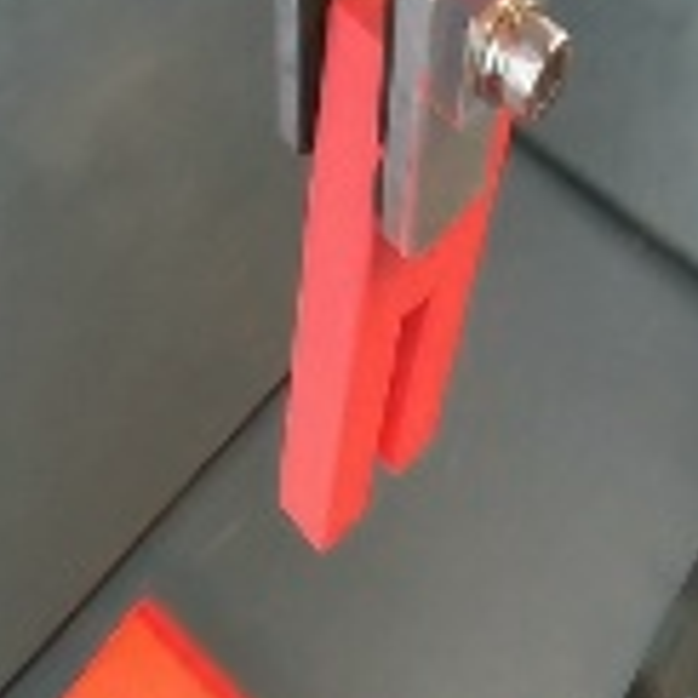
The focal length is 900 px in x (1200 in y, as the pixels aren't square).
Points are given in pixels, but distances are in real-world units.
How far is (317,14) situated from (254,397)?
352 millimetres

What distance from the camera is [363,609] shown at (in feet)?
1.42

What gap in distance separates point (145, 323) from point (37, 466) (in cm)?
7.3

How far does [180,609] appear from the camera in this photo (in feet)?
1.41

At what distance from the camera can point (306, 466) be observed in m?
0.19

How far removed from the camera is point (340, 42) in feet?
0.43

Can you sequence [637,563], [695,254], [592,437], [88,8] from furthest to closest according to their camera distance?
[695,254] > [592,437] > [637,563] > [88,8]

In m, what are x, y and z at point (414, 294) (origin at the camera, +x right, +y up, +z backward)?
(0.013, 0.008, -0.174)

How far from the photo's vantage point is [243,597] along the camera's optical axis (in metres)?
0.43

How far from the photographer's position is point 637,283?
0.53m

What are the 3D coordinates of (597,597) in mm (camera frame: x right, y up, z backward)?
(121, -91, -440)

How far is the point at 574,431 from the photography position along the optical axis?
19.07 inches

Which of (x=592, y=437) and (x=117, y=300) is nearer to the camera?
(x=117, y=300)

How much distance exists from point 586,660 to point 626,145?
0.797ft

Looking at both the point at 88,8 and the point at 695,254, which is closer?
the point at 88,8

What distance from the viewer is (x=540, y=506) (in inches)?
18.21

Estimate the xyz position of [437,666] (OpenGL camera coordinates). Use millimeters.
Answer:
(41, -111, -421)

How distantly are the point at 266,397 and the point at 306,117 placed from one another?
1.135ft

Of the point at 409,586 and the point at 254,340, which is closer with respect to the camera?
the point at 409,586

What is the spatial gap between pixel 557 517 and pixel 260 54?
0.24 meters

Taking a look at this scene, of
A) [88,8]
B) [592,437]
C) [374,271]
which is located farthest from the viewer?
[592,437]

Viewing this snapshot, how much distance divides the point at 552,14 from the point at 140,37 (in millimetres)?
270

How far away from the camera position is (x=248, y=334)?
1.559 feet
